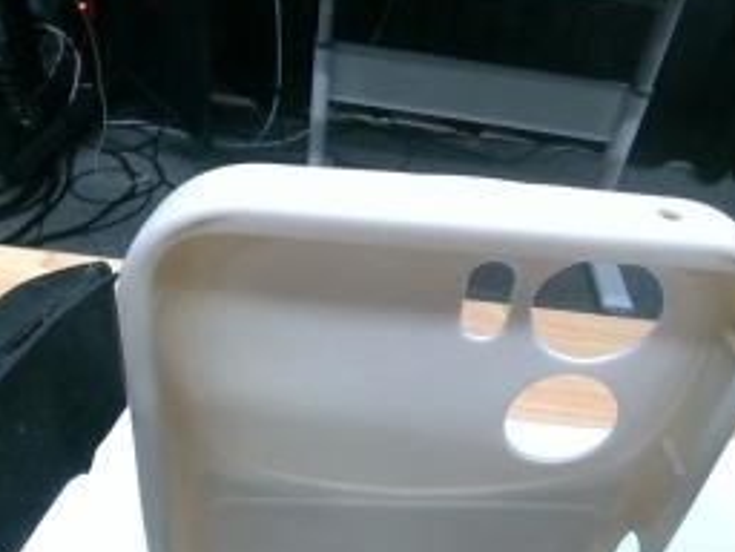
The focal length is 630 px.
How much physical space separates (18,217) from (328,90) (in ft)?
2.670

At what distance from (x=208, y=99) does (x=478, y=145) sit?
0.832 meters

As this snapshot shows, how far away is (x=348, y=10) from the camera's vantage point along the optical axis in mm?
1538

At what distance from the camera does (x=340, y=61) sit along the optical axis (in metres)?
1.528

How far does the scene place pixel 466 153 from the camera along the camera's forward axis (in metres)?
1.920

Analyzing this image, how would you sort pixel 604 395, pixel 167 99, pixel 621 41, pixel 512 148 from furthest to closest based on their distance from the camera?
pixel 512 148 → pixel 167 99 → pixel 621 41 → pixel 604 395

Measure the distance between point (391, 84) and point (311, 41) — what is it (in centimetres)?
24.4

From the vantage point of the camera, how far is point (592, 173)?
184.2cm

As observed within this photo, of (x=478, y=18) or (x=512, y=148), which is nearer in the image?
(x=478, y=18)

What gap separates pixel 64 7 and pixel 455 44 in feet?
3.518

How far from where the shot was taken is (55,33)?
5.421 ft

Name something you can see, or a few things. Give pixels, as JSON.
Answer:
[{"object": "cream phone case", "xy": [443, 412]}]

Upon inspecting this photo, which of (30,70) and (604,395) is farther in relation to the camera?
(30,70)

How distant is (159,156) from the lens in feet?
5.855

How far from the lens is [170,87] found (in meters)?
1.734

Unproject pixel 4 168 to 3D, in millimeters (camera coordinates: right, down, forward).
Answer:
(-859, -256, 1476)

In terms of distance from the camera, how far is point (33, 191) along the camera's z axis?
159.2 centimetres

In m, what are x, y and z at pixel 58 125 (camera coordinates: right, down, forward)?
(-0.821, -0.403, 1.660)
